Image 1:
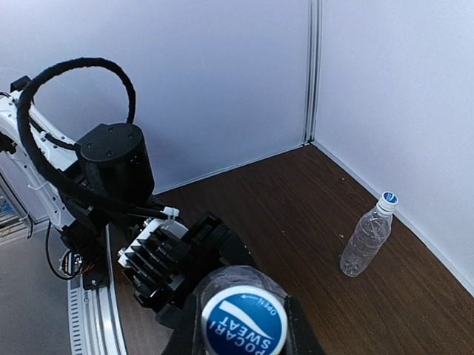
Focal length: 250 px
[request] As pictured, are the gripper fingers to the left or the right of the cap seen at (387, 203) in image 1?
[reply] left
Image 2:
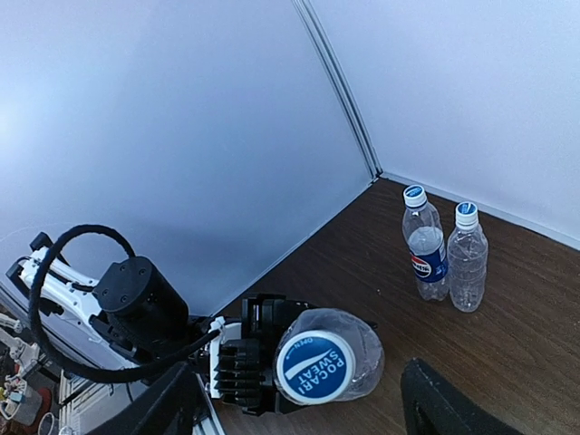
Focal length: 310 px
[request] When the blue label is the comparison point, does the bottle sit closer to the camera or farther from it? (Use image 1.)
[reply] farther
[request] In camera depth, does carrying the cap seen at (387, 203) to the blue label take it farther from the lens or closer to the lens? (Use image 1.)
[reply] closer
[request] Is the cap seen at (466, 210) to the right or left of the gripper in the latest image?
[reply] right
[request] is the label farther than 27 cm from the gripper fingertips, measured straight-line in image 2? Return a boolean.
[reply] True
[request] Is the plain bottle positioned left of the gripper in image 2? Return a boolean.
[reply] False
